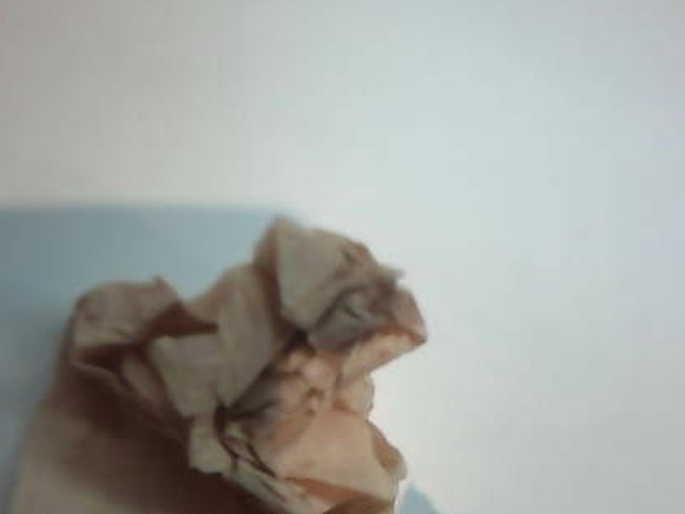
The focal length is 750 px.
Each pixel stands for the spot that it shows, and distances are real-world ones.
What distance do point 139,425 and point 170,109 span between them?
6.8 cm

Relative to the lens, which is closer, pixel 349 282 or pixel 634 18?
pixel 349 282

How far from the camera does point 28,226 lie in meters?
0.151

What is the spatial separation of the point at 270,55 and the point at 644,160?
0.086 metres

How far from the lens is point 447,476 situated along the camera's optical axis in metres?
0.152

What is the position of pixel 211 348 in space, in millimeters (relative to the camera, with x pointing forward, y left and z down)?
(108, 19, 13)

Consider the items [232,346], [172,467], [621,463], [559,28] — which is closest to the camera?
[232,346]

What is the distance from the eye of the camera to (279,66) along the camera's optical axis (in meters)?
0.167

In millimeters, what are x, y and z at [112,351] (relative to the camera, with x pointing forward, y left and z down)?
(123, 39, 16)

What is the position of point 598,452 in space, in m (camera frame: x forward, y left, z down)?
(0.157, -0.052, 0.040)

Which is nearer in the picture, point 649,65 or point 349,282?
point 349,282

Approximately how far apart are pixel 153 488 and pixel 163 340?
42mm

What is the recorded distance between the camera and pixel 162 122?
16.1cm

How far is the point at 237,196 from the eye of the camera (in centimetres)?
15.9

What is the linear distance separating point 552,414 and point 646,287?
0.035 metres

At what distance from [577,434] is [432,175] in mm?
62

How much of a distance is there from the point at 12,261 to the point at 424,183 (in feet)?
0.290

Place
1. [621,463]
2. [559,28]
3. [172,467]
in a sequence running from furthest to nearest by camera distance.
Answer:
1. [559,28]
2. [621,463]
3. [172,467]

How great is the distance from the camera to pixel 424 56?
0.173 m

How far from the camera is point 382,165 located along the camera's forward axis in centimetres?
16.5

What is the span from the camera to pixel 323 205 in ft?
0.529

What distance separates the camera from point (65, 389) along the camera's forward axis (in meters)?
0.141

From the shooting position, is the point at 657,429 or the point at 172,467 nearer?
the point at 172,467
